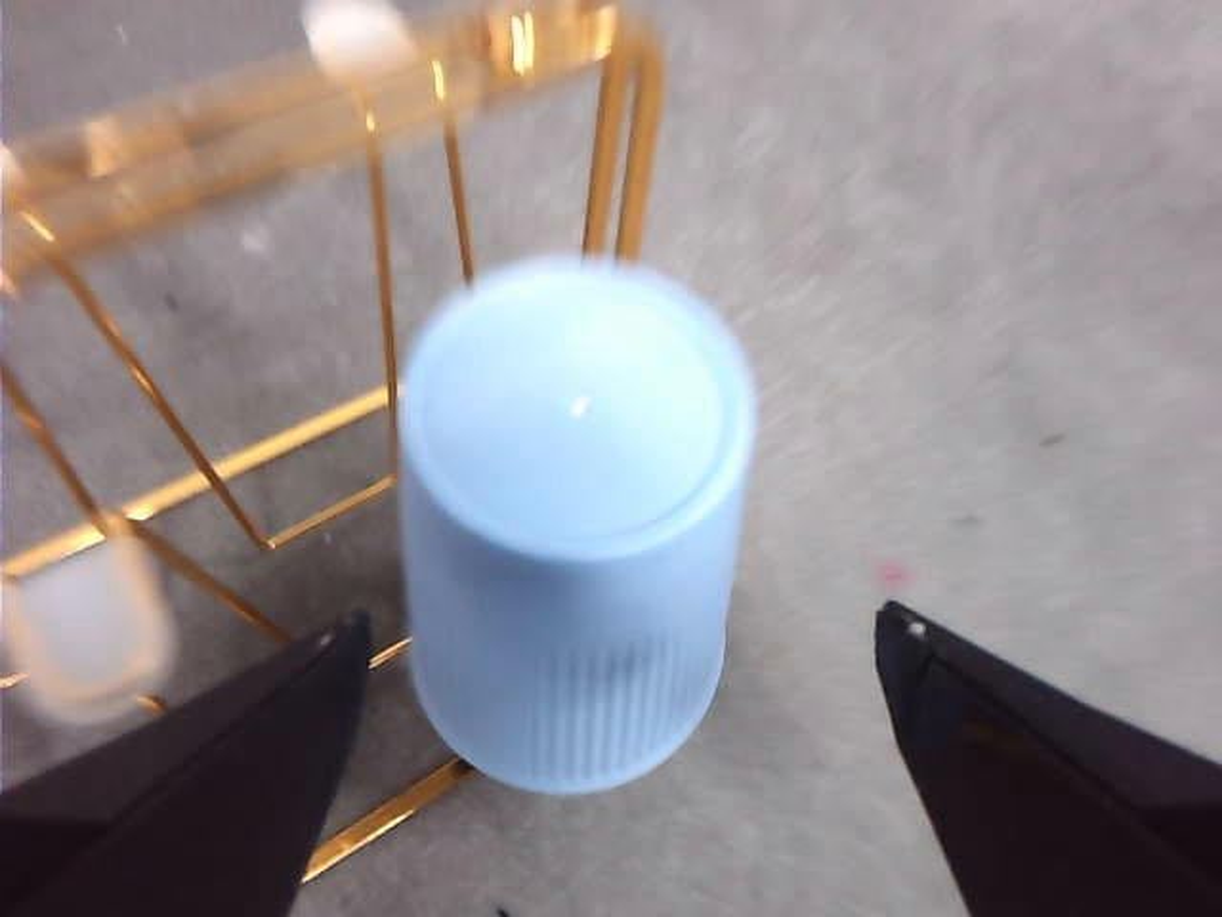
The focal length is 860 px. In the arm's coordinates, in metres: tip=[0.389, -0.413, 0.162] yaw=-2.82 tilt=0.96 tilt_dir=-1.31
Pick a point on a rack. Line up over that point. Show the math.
Rack: pixel (384, 115)
Going straight down, the gripper lands at: (616, 678)
Gap right in the picture ~ -0.045 m
Gap up in the picture ~ 0.087 m
Picture right, in the arm's axes = (cos(yaw), sin(yaw)) = (cos(-2.82), sin(-2.82)) = (-0.949, -0.316)
Picture up, in the arm's axes = (-sin(yaw), cos(yaw)) = (0.316, -0.949)
Move = gap right * picture right + gap up * picture up = -0.045 * (-0.949, -0.316) + 0.087 * (0.316, -0.949) = (0.070, -0.068) m
New position = tip + move = (0.389, -0.413) + (0.070, -0.068) = (0.459, -0.481) m
Distance to move = sqrt(0.070**2 + (-0.068)**2) = 0.098 m
Lined up before the move (within 0.02 m)? 0.098 >= 0.02, so no
